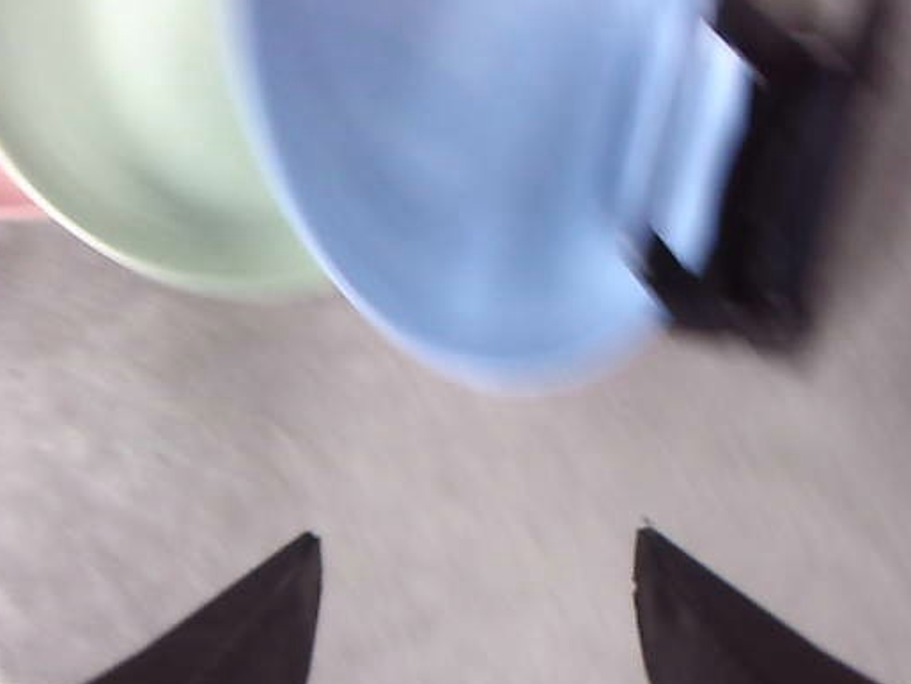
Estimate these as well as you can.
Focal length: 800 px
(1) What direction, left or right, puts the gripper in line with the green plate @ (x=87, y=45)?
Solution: left
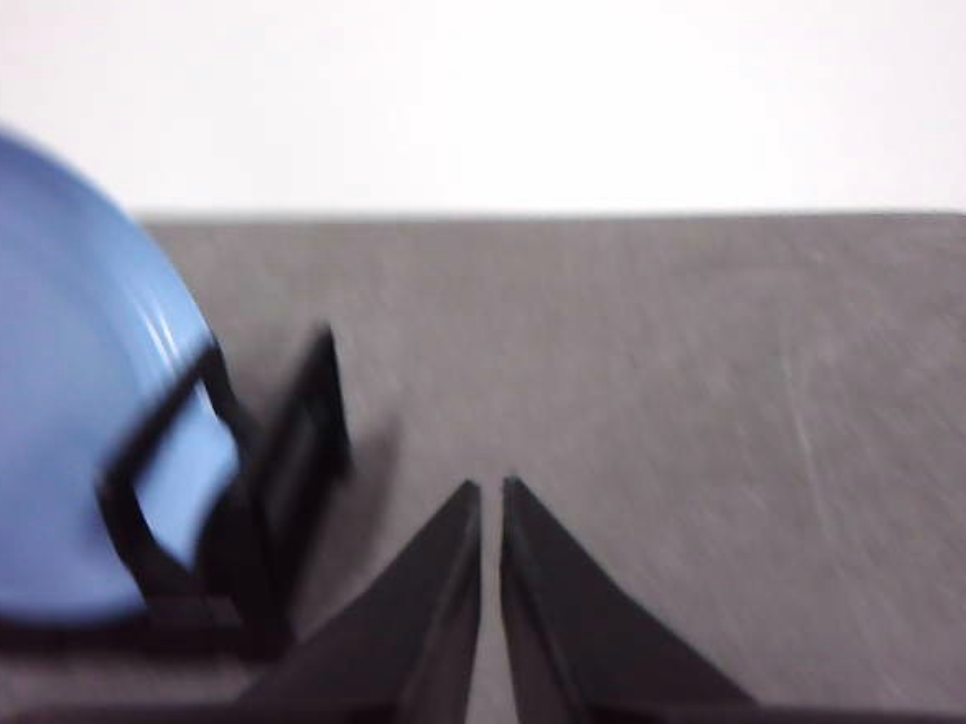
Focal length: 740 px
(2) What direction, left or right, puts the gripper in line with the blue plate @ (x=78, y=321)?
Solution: left
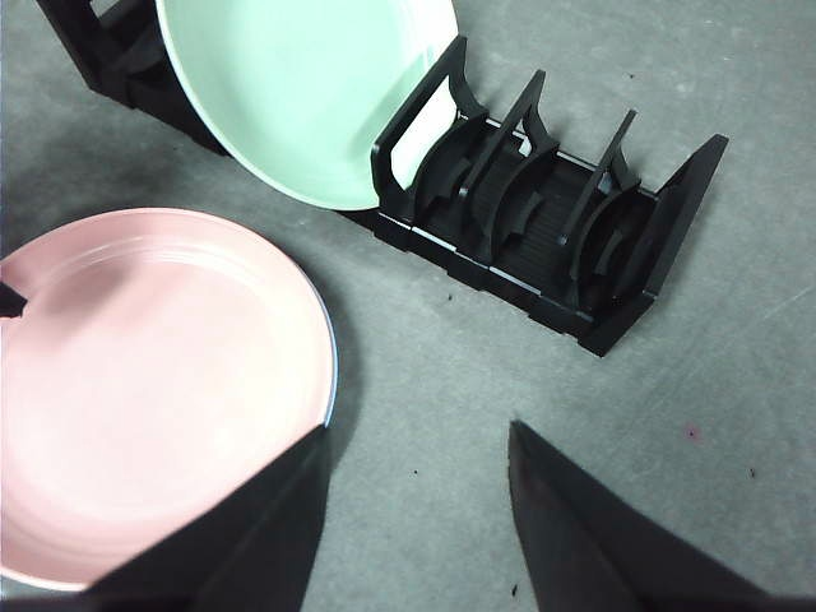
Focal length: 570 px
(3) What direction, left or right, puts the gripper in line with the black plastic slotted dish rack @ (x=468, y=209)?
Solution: right
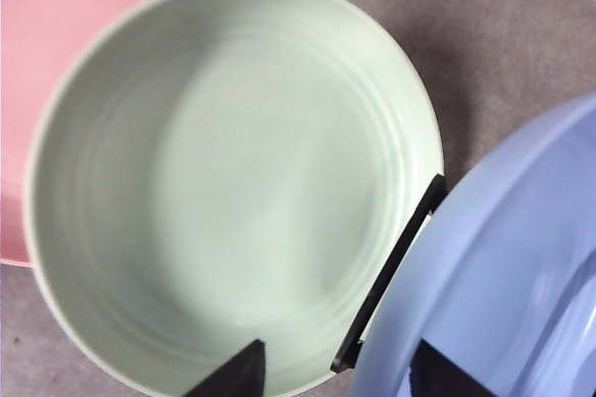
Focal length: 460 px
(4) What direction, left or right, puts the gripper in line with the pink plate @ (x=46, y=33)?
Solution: left
